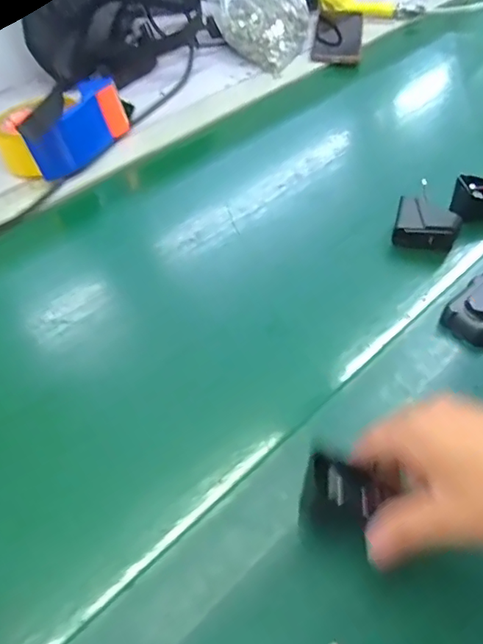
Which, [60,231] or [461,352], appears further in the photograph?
[60,231]

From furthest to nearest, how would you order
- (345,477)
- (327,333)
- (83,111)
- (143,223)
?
(143,223) → (83,111) → (327,333) → (345,477)

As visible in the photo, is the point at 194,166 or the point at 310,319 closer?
the point at 310,319

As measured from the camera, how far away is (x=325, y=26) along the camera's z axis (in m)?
0.966

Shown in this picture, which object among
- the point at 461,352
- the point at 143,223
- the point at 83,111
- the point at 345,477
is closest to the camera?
the point at 345,477

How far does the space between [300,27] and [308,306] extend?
20.69 inches

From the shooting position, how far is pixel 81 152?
2.146ft

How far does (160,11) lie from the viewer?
0.813 m

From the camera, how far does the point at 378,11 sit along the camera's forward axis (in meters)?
0.908

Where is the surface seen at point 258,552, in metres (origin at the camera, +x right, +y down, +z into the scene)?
(0.012, 0.159, 0.345)

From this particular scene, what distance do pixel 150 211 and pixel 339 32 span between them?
53.5cm

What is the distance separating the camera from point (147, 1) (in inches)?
31.53

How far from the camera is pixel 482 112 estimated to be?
42.84 inches

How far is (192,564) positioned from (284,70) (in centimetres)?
72.1

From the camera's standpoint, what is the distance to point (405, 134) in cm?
82.4

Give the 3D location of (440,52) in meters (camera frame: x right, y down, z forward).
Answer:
(0.383, -0.515, 0.980)

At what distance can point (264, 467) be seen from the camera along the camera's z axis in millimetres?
382

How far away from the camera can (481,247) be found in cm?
55.9

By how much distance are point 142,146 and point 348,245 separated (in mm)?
329

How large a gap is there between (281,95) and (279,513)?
24.98 inches

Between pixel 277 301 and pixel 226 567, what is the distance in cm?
28.3

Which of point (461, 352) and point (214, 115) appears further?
point (214, 115)

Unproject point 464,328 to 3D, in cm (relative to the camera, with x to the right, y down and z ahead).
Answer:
(20.2, 0.7, 44.8)
